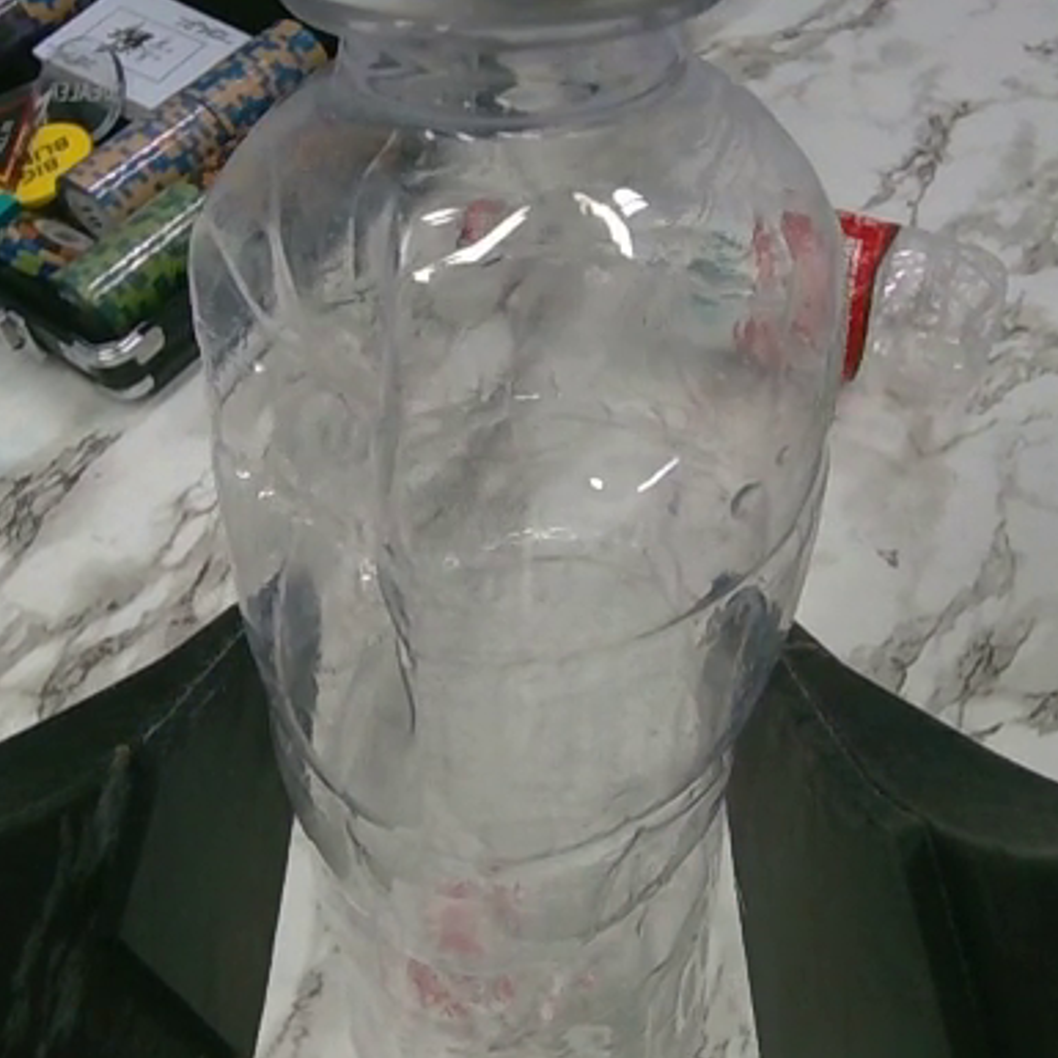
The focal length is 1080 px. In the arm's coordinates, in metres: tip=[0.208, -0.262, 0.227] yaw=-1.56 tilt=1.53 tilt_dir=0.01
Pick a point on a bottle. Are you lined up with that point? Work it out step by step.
Bottle: pixel (520, 471)
Where the gripper would land, going straight down: (547, 967)
Error right in the picture: about 0.005 m (as if seen from straight overhead; perspective puts the point's pixel left of the landing spot)
Error up in the picture: about -0.030 m (as if seen from straight overhead; perspective puts the point's pixel above the landing spot)
Picture right, in the arm's axes = (cos(yaw), sin(yaw)) = (cos(-1.56), sin(-1.56)) = (0.011, -1.000)
Picture up, in the arm's axes = (-sin(yaw), cos(yaw)) = (1.000, 0.011)
Move = error right * picture right + error up * picture up = 0.005 * (0.011, -1.000) + (-0.030) * (1.000, 0.011) = (-0.030, -0.005) m
Goal = tip + move = (0.208, -0.262) + (-0.030, -0.005) = (0.178, -0.267) m
Distance to move = sqrt((-0.030)^2 + (-0.005)^2) = 0.030 m
Lined up (within 0.02 m)? 0.030 >= 0.02, so no
